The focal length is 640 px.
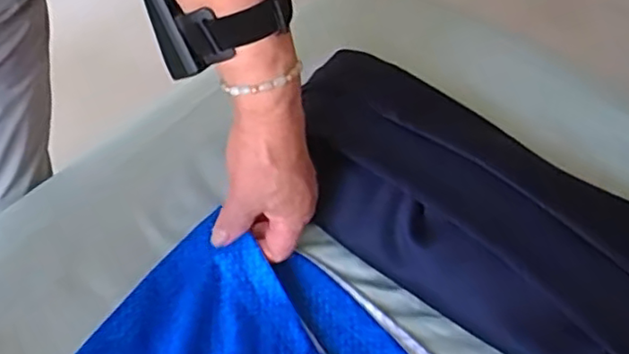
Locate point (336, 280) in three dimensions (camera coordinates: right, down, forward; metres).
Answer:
(0.015, 0.080, 0.504)

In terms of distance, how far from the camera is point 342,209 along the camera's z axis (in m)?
0.521

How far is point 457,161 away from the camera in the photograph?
501 mm

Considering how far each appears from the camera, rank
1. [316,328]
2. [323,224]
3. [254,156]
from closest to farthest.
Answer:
[254,156] → [316,328] → [323,224]

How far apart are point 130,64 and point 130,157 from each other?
0.448ft

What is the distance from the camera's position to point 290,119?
420 mm

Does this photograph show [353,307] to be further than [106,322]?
Yes

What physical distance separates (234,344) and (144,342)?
2.44 inches

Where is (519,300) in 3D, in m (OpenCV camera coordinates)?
(0.140, 0.086, 0.466)

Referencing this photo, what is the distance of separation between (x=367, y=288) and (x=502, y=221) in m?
0.112

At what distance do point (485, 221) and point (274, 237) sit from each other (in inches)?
5.92

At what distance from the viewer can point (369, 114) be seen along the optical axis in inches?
20.34

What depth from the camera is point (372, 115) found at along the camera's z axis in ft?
1.697

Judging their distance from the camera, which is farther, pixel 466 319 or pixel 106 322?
pixel 466 319

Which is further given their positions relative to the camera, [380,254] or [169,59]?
[380,254]

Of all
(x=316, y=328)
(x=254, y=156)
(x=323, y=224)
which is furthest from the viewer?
(x=323, y=224)

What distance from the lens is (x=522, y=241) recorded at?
468mm

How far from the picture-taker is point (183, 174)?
1.781ft

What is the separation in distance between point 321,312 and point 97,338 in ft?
0.539

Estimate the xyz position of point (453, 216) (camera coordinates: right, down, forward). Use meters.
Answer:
(0.098, 0.028, 0.476)

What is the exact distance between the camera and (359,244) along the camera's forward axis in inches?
20.24

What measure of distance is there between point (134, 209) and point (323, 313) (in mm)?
172

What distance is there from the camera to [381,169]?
19.39 inches
